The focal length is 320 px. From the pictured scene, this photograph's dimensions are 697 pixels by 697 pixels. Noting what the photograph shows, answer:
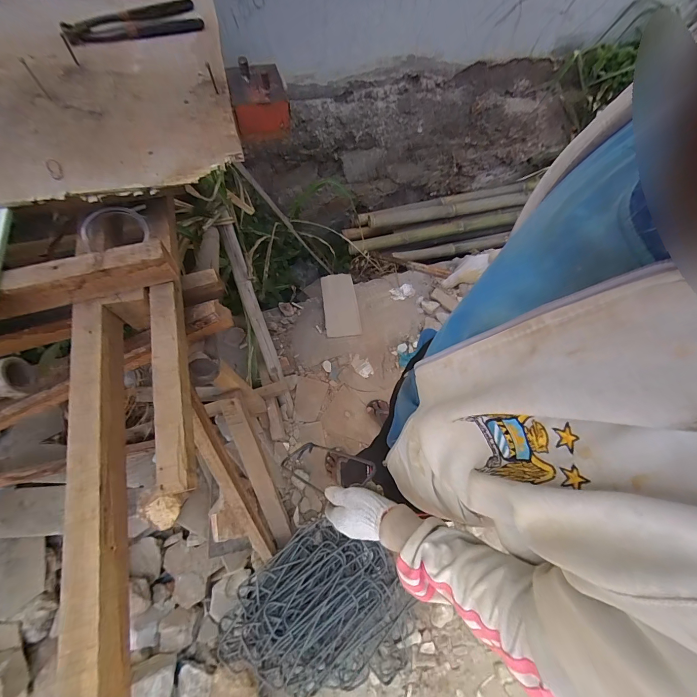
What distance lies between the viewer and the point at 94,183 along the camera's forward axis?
44.7 centimetres

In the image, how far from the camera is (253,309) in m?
1.23

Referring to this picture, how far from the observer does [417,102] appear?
4.954ft

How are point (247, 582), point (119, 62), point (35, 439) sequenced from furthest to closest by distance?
1. point (35, 439)
2. point (247, 582)
3. point (119, 62)

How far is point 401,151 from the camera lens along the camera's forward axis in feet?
5.34

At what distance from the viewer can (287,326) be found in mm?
1451

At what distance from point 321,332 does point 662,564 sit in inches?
54.16

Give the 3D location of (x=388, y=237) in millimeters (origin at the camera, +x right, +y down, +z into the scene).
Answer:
(222, -609, 1767)

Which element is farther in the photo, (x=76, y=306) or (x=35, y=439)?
(x=35, y=439)

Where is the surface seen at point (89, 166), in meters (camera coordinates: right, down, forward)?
(-0.370, -0.260, 0.459)

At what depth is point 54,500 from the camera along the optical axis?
1007 millimetres

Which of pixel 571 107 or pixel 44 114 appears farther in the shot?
pixel 571 107

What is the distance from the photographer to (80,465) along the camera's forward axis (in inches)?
14.75

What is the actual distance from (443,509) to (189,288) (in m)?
0.53

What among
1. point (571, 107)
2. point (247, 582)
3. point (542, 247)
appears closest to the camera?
point (542, 247)

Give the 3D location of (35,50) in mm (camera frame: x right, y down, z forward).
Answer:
(-489, -466, 502)

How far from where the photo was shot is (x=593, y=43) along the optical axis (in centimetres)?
152.1

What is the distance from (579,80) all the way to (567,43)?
0.22 m

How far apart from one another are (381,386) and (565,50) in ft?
5.98

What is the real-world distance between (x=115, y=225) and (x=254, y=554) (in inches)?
43.57

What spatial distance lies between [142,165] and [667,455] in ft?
2.08

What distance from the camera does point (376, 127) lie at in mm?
1516

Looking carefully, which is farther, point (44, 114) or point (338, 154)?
point (338, 154)
